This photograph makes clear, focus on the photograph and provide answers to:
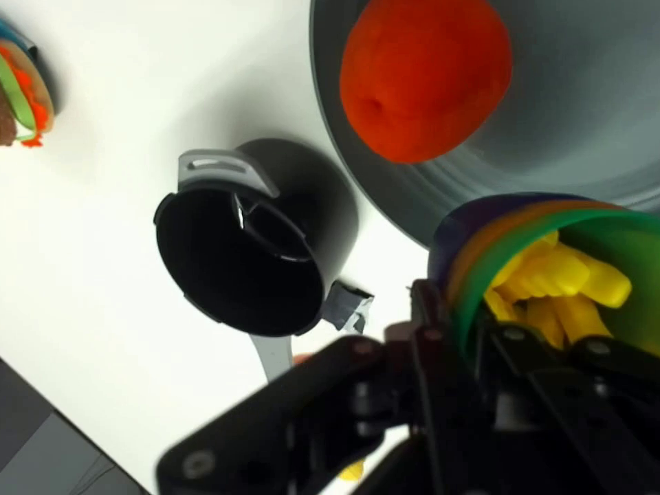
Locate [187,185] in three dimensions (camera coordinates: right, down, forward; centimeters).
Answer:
(-8.2, -3.6, 29.4)

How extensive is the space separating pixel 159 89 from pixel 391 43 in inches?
8.36

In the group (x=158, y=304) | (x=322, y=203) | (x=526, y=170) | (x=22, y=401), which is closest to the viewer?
(x=526, y=170)

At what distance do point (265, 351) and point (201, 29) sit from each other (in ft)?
0.716

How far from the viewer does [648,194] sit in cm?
26.6

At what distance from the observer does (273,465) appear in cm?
8.7

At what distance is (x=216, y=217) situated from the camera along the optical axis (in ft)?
1.168

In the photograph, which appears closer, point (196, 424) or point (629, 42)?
point (629, 42)

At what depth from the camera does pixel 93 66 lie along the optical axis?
365 mm

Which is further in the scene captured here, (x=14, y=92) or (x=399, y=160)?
(x=14, y=92)

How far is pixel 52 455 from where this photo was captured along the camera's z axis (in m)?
2.593

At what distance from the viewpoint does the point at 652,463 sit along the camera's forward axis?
2.92 inches

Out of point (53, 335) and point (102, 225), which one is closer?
point (102, 225)

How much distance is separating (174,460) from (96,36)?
34.4 centimetres

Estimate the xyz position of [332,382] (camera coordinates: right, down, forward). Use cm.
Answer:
(0.1, 2.9, 10.7)

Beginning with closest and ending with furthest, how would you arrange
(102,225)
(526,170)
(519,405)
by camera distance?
(519,405)
(526,170)
(102,225)

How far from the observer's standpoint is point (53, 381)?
719 millimetres

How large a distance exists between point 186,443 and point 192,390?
535 millimetres

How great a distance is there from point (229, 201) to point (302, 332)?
0.379ft

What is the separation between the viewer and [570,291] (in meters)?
0.165

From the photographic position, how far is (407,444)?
0.093m

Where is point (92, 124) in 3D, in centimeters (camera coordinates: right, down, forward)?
(-18.3, -9.5, 39.8)

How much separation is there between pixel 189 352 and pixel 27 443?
2.499 meters
